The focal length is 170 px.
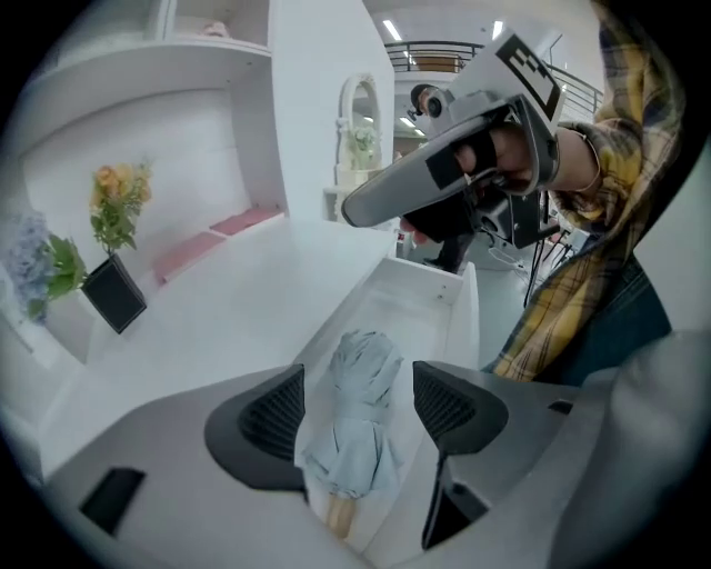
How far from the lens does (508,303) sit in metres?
1.253

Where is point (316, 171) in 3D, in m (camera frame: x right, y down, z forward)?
(-0.226, -0.642, 0.851)

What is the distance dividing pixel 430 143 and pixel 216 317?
0.297 m

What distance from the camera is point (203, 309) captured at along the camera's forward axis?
206 mm

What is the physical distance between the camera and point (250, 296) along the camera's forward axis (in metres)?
0.231

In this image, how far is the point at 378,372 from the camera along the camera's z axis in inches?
7.78

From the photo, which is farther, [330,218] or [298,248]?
[330,218]

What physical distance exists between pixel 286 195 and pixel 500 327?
164.2cm

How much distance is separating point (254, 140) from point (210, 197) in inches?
9.60

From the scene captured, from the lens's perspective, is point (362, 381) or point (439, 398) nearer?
point (439, 398)

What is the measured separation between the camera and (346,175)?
99.8 centimetres

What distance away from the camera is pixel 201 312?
202 millimetres

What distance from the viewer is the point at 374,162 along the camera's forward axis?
1136mm

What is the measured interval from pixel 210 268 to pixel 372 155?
128.2 cm

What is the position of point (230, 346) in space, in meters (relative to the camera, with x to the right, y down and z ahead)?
(-0.149, 0.076, 0.166)

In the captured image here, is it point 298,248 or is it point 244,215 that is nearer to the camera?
point 298,248

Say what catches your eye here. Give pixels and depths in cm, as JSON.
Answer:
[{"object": "drawer wall", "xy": [467, 322], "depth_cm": 23.2}, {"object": "umbrella", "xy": [358, 417], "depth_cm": 16.1}]

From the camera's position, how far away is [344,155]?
0.957m
